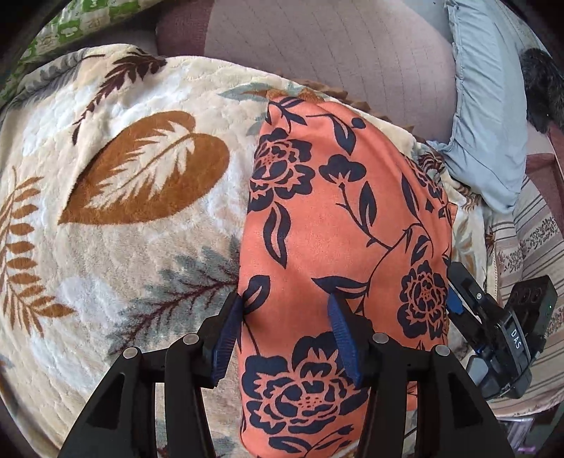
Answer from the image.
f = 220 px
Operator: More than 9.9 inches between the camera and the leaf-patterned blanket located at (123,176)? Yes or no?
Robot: no
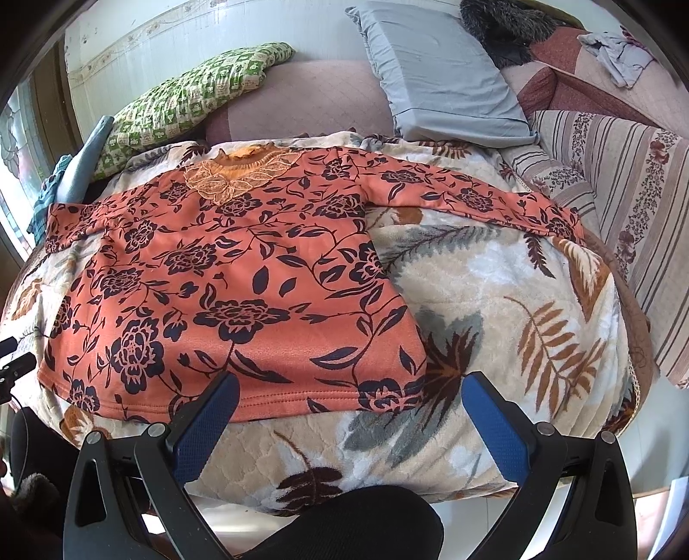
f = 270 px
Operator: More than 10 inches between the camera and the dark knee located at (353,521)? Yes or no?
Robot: no
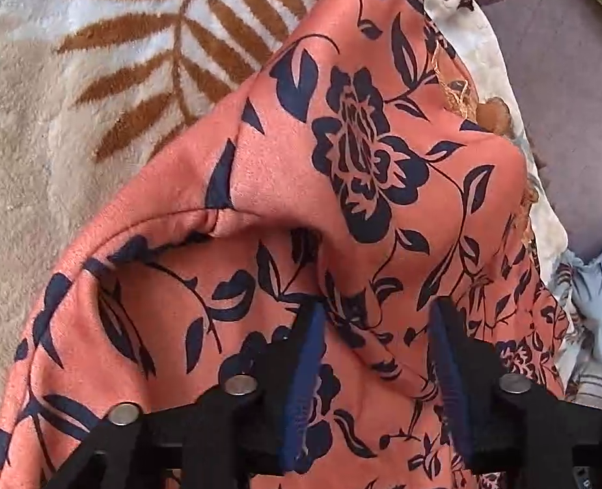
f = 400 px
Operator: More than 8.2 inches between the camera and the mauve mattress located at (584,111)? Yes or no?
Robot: yes
